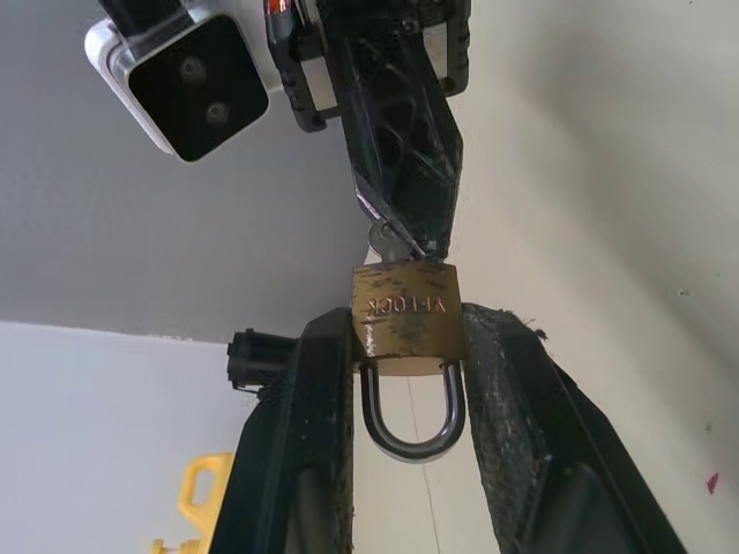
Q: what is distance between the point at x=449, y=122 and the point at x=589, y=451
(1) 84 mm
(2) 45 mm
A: 1
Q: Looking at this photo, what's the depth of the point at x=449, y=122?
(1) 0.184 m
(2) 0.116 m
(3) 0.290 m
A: 2
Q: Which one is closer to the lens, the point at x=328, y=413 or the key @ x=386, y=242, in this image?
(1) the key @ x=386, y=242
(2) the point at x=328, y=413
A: 2
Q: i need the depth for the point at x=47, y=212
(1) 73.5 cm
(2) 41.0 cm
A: 1
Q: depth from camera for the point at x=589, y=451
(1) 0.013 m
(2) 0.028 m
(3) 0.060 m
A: 3
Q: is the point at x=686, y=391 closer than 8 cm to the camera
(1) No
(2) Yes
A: 1
